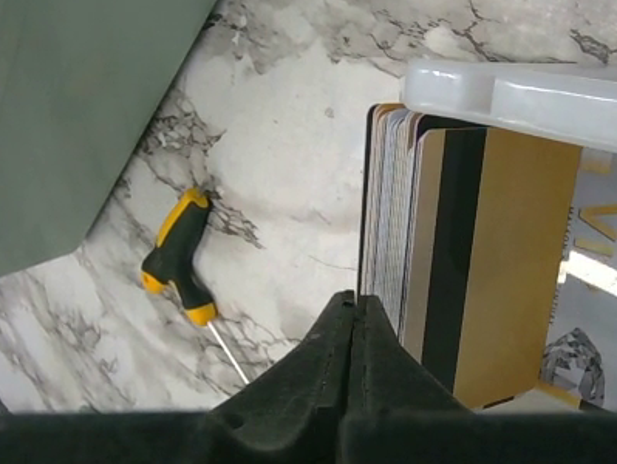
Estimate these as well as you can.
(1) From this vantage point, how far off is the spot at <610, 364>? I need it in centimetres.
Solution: 17.3 cm.
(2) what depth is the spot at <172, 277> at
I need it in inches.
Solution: 13.4 in.
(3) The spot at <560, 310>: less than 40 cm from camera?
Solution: Yep.
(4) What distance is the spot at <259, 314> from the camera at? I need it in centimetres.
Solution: 31.1 cm.
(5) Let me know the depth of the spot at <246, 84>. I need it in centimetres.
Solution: 28.0 cm.
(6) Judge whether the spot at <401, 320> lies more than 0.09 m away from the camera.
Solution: Yep.
